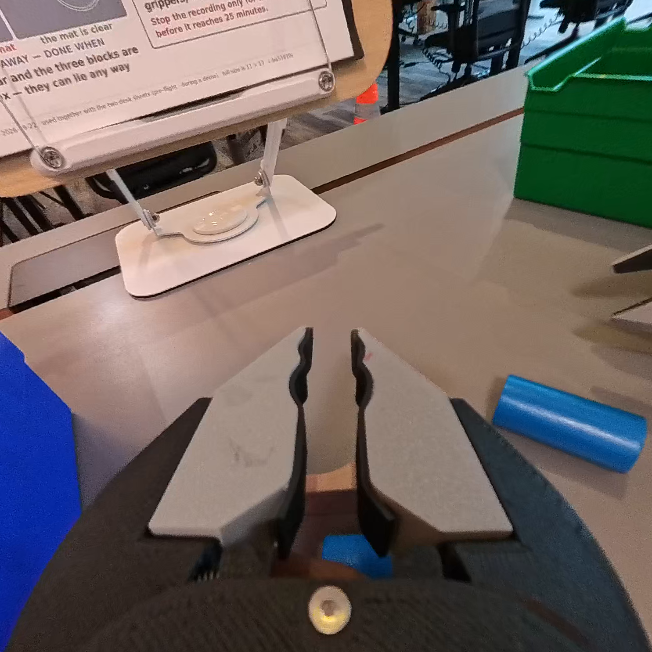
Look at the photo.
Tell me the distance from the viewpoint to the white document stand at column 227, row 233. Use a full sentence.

The white document stand at column 227, row 233 lies at roughly 38.7 centimeters from the camera.

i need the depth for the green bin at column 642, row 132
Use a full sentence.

By my estimate, the green bin at column 642, row 132 is 27.3 centimeters from the camera.

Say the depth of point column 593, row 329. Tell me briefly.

Point column 593, row 329 is at a depth of 23.4 centimeters.

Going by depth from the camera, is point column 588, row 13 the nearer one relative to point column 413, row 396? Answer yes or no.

no

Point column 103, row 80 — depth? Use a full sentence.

The camera is separated from point column 103, row 80 by 24.2 centimeters.

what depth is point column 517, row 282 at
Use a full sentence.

Point column 517, row 282 lies at roughly 27.9 centimeters from the camera.

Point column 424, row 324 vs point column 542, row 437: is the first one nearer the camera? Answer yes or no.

no

